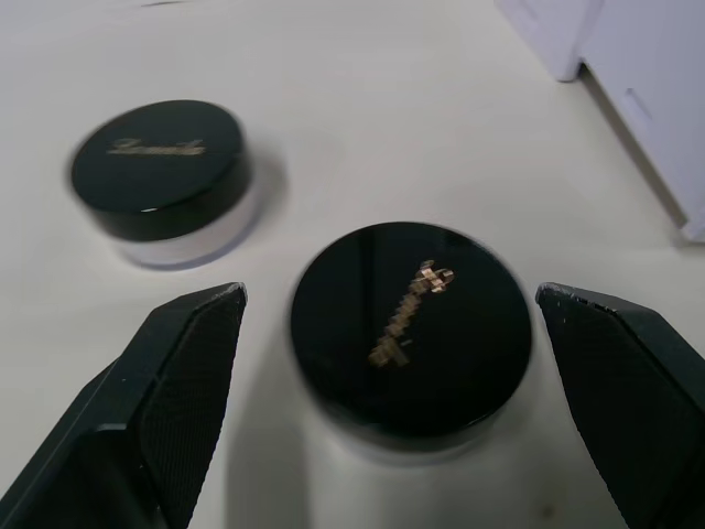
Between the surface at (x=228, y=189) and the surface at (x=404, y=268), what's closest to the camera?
surface at (x=404, y=268)
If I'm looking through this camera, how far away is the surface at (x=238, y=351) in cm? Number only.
11.4
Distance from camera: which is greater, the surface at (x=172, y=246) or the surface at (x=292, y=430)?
surface at (x=172, y=246)
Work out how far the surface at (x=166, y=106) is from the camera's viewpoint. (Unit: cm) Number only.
14.1
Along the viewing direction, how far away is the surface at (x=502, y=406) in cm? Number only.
8.2
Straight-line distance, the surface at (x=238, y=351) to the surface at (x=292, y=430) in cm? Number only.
2.6
